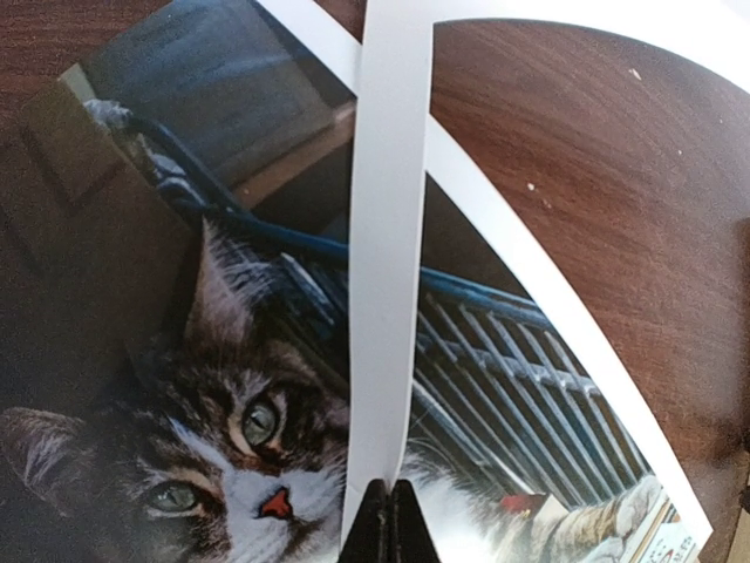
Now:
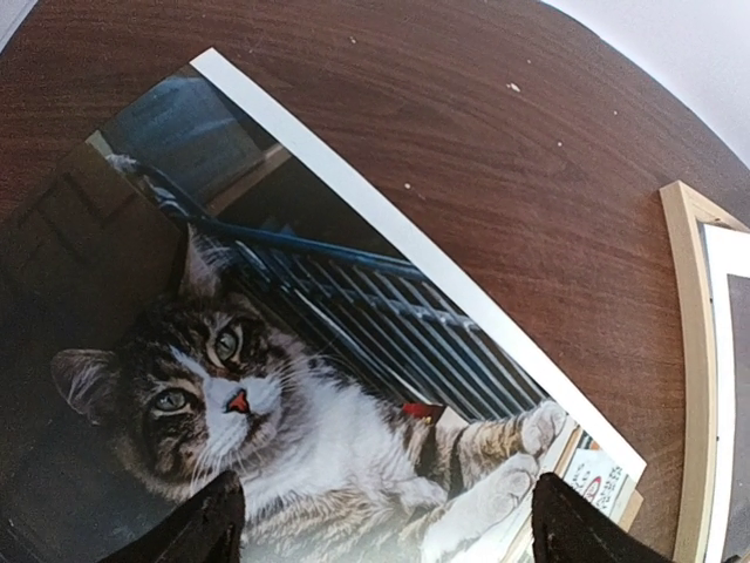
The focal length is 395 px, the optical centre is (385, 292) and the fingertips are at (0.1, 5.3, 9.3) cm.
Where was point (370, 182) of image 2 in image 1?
[486, 175]
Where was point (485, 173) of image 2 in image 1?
[614, 179]
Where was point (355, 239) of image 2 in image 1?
[465, 264]
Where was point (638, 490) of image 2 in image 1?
[698, 557]
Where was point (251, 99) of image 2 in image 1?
[317, 32]
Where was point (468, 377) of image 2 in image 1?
[578, 455]
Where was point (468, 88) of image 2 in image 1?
[591, 65]
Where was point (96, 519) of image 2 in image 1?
out of view
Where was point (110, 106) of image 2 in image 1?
[102, 29]
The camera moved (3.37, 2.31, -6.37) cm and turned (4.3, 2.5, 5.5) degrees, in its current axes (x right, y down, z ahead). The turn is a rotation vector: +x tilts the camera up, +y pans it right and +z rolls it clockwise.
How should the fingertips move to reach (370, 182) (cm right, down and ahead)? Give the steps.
Same point in image 1: (486, 175)
Lens distortion: small
Corrected for the turn = (486, 175) rotated by (-4.3, -2.5, -5.5) degrees = (456, 200)
Disparity in x = 456 − 370 = 86 px
Pixels from centre = 456 − 385 = 71 px
Depth = (focal length × move right − pixels from centre × move ahead) / disparity = (395 × 3.37 − 71 × (-6.37)) / 86 = (1331.15 − (-452.27)) / 86 = 1783.42 / 86 = 20.7 cm
Right of the camera = (x − centre x) × depth / focal length = (370 − 385) × 20.7 / 395 = -0.8 cm
Down from the camera = (y − centre y) × depth / focal length = (182 − 292) × 20.7 / 395 = -5.8 cm
Offset = (right, down, depth) − fingertips = (-0.8, -5.8, 20.7) − (0.1, 5.3, 9.3) = (-0.9, -11.1, 11.4) cm
Between the fingers? no
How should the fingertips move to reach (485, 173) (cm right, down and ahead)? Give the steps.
Same point in image 1: (614, 179)
Lens distortion: too large to triangulate
Depth ≈ 23.1 cm
Right of the camera ≈ 6.2 cm
Down from the camera ≈ -7.4 cm
Offset = (right, down, depth) − fingertips = (6.2, -7.4, 23.1) − (0.1, 5.3, 9.3) = (6.1, -12.7, 13.8) cm
Between the fingers? no
